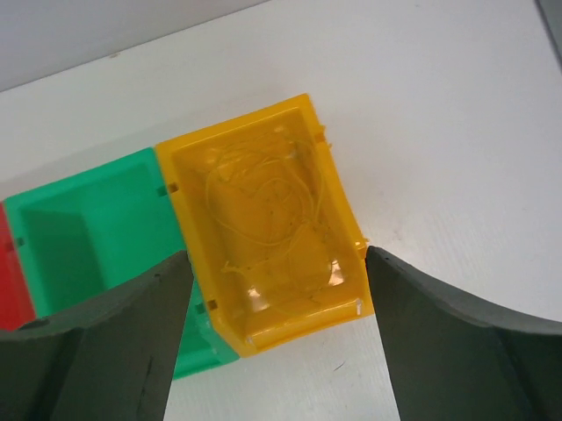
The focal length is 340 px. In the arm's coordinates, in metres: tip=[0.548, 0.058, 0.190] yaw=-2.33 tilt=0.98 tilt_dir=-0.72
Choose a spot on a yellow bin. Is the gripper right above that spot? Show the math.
Yellow bin: pixel (276, 241)
Where the gripper would land: (291, 251)
Offset right in the picture ≈ -0.015 m
Offset up in the picture ≈ 0.010 m
Picture right, in the arm's axes = (cos(yaw), sin(yaw)) = (cos(-2.33), sin(-2.33)) = (-0.688, -0.725)
Picture up, in the arm's axes = (-sin(yaw), cos(yaw)) = (0.725, -0.688)
Move = offset right · picture right + offset up · picture up = -0.015 · (-0.688, -0.725) + 0.010 · (0.725, -0.688) = (0.018, 0.004) m
Goal = tip + move = (0.548, 0.058) + (0.018, 0.004) = (0.566, 0.062) m
Distance to move = √(0.018² + 0.004²) = 0.018 m
Lined up (within 0.02 m)? 0.018 < 0.02, so yes
